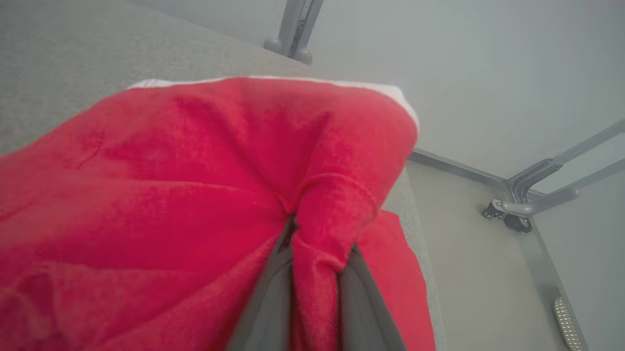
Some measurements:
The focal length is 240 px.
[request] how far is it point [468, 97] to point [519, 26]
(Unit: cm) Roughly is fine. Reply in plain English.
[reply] A straight line from point [468, 97] to point [519, 26] would be 17 cm long.
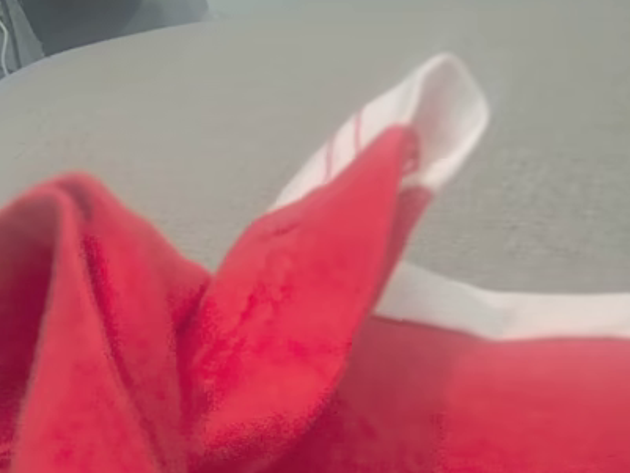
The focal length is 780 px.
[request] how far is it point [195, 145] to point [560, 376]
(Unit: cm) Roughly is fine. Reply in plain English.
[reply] A straight line from point [195, 145] to point [560, 376] would be 22 cm long.
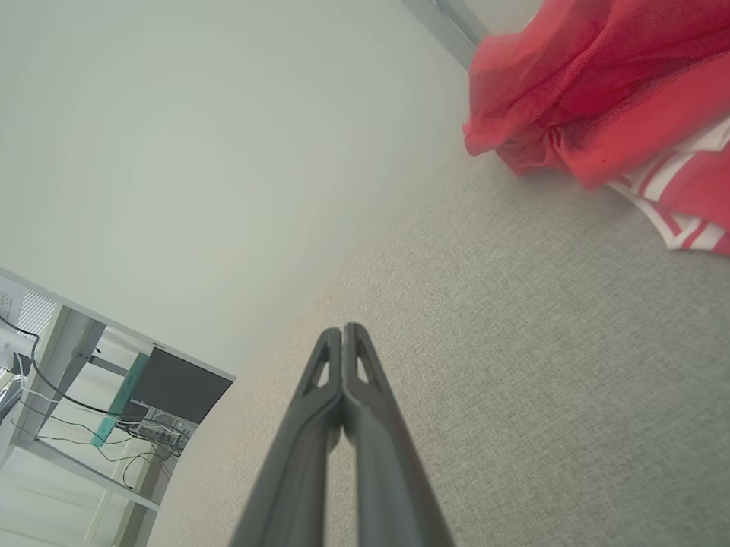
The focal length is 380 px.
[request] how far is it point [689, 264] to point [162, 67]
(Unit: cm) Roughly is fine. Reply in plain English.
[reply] A straight line from point [689, 264] to point [162, 67] would be 81 cm long.
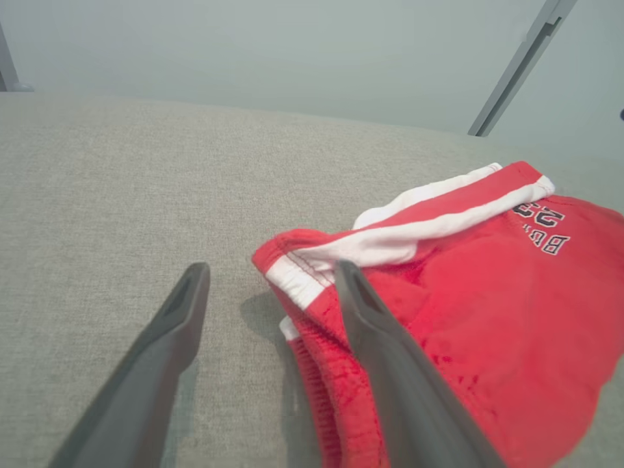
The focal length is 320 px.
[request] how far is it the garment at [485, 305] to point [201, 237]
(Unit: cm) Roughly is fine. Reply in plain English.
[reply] A straight line from the garment at [485, 305] to point [201, 237] would be 16 cm long.
